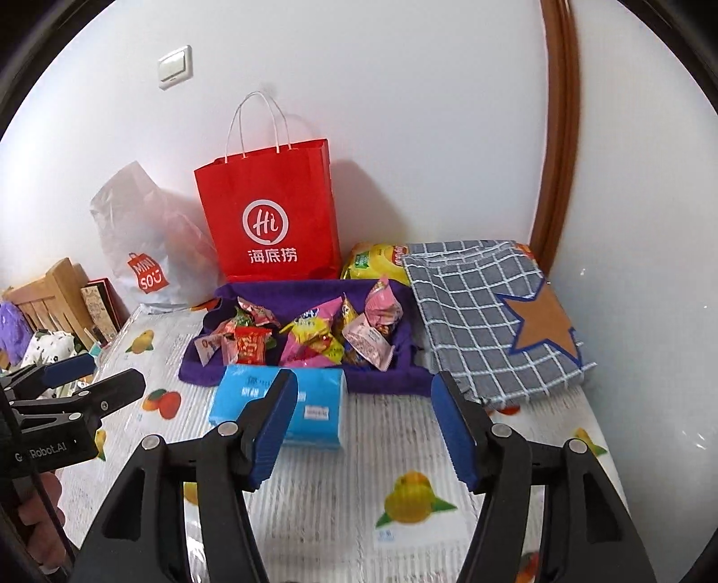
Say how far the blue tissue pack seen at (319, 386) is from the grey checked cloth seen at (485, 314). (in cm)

~28.8cm

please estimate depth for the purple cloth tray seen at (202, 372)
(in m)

That's 0.343m.

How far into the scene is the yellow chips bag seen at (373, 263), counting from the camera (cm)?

I'd estimate 51.4cm.

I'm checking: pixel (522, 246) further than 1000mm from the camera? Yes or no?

no

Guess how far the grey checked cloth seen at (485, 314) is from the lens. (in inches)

Roughly 16.6in.

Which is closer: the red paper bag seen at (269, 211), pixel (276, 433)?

Pixel (276, 433), I think.

